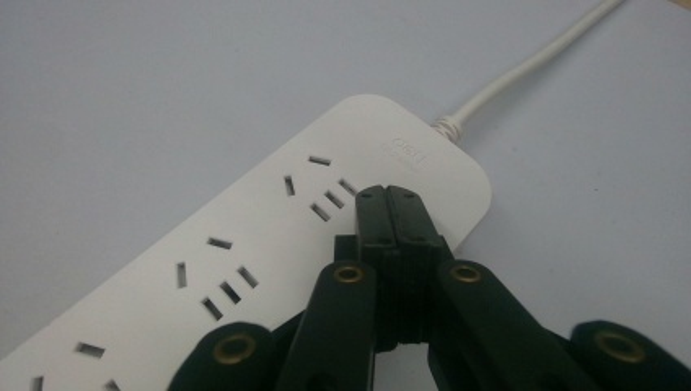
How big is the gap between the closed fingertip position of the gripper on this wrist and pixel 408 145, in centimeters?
3.0

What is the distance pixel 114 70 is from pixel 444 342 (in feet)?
0.666

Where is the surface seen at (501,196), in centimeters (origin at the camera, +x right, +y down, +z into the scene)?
(6.8, 0.1, 15.3)

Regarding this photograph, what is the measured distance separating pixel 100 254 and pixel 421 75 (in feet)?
0.548

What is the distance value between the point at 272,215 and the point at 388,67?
11.4 centimetres

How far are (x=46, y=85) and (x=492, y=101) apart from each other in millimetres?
225

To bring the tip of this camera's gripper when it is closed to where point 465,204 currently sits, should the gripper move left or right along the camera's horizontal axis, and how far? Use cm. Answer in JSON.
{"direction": "right", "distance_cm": 3.0}

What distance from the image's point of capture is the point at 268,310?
99mm

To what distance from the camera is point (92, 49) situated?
0.622ft

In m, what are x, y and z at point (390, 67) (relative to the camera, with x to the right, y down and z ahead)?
(0.024, -0.067, 0.186)

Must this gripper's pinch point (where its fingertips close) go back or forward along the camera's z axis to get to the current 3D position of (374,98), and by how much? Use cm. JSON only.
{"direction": "forward", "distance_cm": 2.3}

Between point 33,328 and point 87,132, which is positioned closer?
point 33,328

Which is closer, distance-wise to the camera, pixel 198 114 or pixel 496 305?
pixel 496 305

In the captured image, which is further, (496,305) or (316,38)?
(316,38)

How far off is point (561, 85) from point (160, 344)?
0.684 feet

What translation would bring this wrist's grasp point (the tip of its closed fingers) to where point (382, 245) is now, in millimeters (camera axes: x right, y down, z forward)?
(-1, 4, -37)

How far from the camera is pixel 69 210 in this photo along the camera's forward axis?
14.7cm

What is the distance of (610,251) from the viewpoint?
0.467 feet

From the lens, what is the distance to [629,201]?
0.153 m

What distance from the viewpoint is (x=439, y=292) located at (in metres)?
0.069

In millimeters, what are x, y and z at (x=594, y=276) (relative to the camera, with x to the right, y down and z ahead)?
(98, 32, 138)

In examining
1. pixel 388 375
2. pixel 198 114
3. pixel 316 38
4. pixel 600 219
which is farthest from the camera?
pixel 316 38

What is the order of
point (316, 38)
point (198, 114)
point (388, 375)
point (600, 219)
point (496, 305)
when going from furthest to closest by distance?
point (316, 38) → point (198, 114) → point (600, 219) → point (388, 375) → point (496, 305)

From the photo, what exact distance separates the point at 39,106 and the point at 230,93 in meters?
0.092

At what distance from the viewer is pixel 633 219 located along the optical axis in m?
0.149

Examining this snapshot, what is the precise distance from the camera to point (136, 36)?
0.195 metres

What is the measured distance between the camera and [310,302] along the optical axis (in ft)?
0.212
